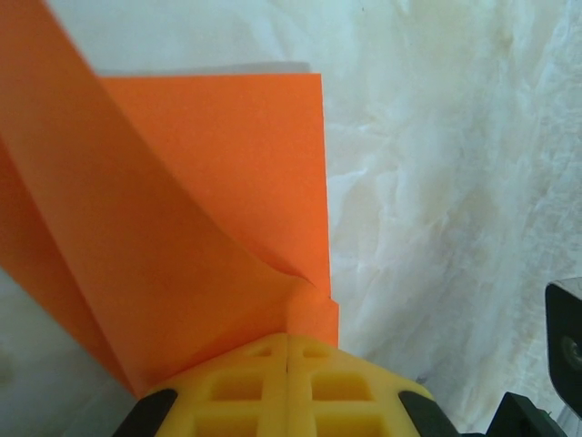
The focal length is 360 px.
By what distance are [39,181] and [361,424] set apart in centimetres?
6.4

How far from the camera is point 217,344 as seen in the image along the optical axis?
0.260 feet

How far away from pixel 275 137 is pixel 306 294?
4.1 cm

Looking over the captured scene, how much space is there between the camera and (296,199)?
0.088 m

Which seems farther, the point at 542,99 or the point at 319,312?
the point at 542,99

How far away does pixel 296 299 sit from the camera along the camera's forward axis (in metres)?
0.092

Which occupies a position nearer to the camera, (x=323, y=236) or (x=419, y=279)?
(x=323, y=236)

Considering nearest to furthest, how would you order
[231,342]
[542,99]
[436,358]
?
[231,342] → [436,358] → [542,99]

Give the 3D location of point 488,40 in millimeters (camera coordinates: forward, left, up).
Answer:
(144, -83, 73)

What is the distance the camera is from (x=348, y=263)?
108mm

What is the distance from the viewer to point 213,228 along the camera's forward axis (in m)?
0.074

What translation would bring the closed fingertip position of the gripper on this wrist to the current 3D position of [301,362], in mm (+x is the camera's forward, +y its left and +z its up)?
(-19, -3, 5)

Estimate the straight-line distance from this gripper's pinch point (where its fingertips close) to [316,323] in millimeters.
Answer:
12

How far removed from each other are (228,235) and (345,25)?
0.061 meters

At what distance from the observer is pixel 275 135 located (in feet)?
0.264

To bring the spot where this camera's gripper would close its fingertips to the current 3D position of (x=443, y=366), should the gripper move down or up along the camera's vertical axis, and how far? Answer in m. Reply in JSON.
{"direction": "down", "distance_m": 0.035}

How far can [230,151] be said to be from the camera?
7.4 cm

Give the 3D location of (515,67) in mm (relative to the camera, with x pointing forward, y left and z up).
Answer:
(166, -108, 72)

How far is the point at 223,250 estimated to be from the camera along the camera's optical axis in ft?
0.251

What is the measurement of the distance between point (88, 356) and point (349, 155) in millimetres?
77

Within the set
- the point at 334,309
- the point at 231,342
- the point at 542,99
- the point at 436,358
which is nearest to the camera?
the point at 231,342

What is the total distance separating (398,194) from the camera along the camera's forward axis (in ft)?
0.392

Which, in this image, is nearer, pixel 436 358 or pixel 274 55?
pixel 274 55

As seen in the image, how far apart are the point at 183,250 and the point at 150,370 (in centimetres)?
2.4

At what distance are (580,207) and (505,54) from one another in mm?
227

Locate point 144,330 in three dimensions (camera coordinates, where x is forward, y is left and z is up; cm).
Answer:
(6.8, 2.7, -2.1)

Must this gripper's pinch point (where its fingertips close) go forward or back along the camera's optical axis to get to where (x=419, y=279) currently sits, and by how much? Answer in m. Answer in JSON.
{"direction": "forward", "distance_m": 0.045}
